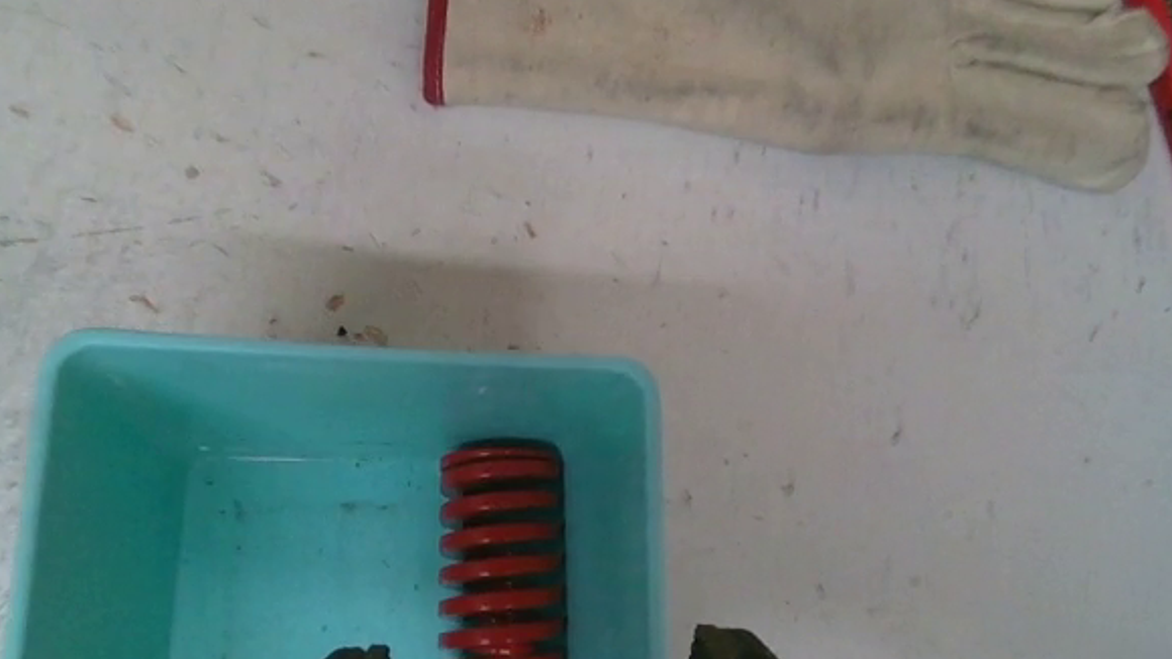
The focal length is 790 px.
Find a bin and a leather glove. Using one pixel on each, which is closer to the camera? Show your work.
Bin: at (106, 530), depth ≈ 14.8 cm
Leather glove: at (791, 13), depth ≈ 23.9 cm
Depths: 14.8 < 23.9
Answer: bin
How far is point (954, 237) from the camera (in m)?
0.26
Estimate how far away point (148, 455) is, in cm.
16.7
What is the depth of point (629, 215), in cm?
23.5
